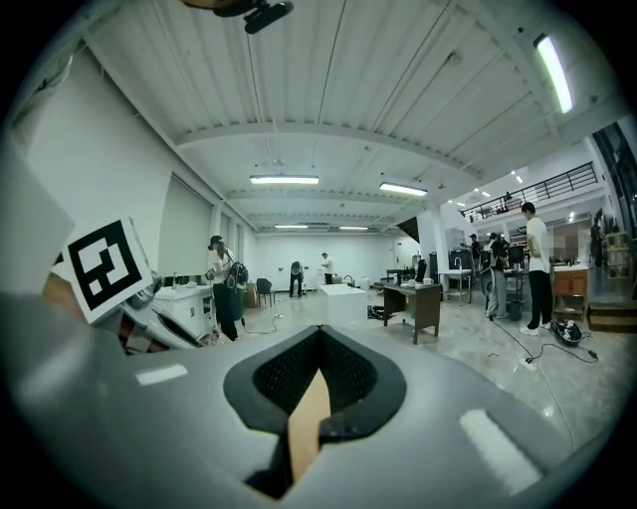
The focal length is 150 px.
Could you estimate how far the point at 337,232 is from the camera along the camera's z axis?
4.824m

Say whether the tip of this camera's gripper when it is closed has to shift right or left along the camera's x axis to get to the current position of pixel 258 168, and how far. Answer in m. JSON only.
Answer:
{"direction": "left", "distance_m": 1.095}

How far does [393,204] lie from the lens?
138.10 inches

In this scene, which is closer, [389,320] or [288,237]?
[389,320]

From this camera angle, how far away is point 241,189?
301.8 centimetres

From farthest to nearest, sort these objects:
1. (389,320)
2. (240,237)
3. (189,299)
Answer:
(240,237) → (389,320) → (189,299)

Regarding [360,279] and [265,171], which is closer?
[265,171]

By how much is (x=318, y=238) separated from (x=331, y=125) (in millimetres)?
3425

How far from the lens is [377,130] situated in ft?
5.200

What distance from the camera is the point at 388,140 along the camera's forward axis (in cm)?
163.5

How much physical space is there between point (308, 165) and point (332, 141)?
0.667 m

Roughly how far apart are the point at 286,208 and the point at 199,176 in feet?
7.545

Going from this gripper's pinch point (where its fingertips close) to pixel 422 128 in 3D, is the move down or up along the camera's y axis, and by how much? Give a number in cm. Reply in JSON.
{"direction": "up", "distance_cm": 166.5}

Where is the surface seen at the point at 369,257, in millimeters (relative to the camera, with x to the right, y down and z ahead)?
(1597, 212, 4778)

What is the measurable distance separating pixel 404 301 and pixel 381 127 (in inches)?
101.94

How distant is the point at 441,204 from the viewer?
125.07 inches

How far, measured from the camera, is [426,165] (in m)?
2.145

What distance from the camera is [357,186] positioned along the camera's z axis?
10.137 feet

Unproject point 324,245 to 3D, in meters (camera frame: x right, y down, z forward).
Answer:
(0.132, -0.205, 4.742)

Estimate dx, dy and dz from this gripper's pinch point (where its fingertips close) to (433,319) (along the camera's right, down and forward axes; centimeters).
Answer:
(146.0, 82.8, 147.4)

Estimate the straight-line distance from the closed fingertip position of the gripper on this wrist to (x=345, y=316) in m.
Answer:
2.685

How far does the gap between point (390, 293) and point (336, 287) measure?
1.408 metres

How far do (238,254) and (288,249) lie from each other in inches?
60.44

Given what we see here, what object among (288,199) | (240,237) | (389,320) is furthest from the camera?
(240,237)

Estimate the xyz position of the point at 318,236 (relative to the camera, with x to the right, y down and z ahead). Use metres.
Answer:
(-0.090, -0.492, 4.768)

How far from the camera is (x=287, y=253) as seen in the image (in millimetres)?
4645

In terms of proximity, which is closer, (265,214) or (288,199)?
(288,199)
